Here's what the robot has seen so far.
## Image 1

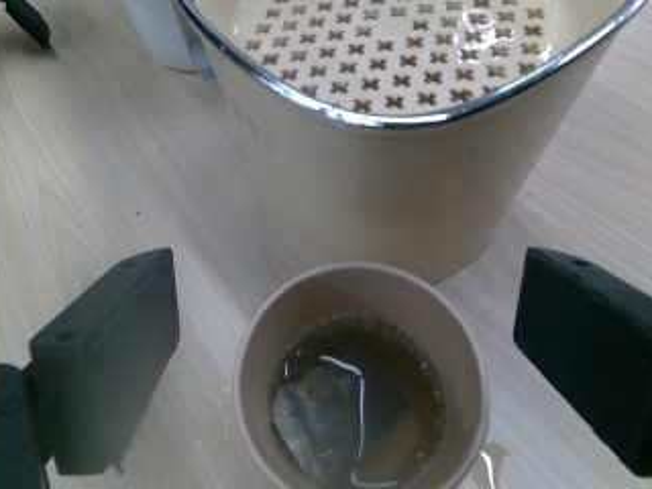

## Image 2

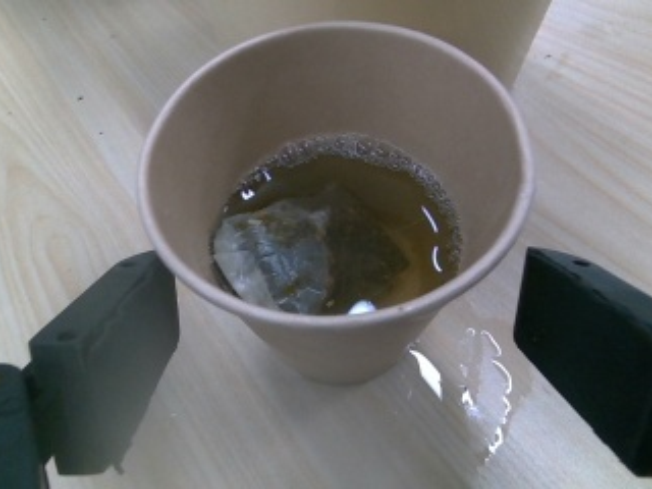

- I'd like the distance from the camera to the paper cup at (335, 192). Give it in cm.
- Approx. 12.1 centimetres.
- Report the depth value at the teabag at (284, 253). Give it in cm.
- Approx. 10.8 centimetres.
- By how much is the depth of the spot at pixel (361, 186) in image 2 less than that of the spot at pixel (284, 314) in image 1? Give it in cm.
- 3.0 centimetres.
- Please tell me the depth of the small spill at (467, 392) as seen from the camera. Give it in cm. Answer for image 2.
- Approx. 13.8 centimetres.
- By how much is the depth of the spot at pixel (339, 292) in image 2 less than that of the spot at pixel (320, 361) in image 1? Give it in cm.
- 5.7 centimetres.
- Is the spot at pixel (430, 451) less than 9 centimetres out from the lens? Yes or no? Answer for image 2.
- No.
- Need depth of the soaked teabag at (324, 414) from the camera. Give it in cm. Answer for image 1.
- Approx. 15.4 centimetres.
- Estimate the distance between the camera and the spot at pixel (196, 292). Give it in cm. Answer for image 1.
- Approx. 23.7 centimetres.
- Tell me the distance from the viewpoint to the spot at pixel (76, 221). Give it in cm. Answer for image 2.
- Approx. 18.1 centimetres.
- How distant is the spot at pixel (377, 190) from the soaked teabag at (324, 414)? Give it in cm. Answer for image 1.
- Approx. 7.9 centimetres.
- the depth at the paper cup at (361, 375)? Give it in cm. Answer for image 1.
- Approx. 16.3 centimetres.
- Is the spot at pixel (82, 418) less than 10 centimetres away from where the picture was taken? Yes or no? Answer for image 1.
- Yes.
